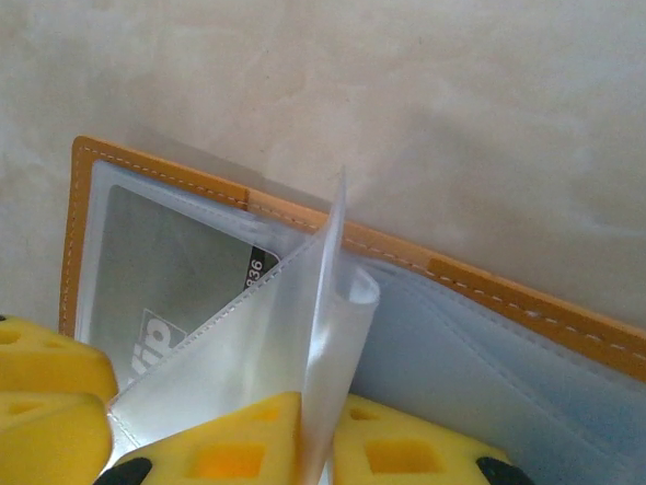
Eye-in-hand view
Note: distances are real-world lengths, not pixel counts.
From pixel x=624, y=200 to pixel x=442, y=233 it is 0.029 meters.
Depth-wise, of pixel x=249, y=138 and pixel x=562, y=168, the nearer is pixel x=562, y=168.
Pixel x=298, y=432 appears at a camera distance of 0.082 meters.
Looking through the camera, pixel x=442, y=233 is about 0.082 meters away.
The depth of pixel x=624, y=200 is 0.069 meters.
From pixel x=394, y=10 to pixel x=311, y=372 it is 0.073 meters.
The estimated depth of pixel x=311, y=372 from the camera is 0.086 meters.
From where the picture was taken, pixel x=394, y=10 is about 0.083 meters away.
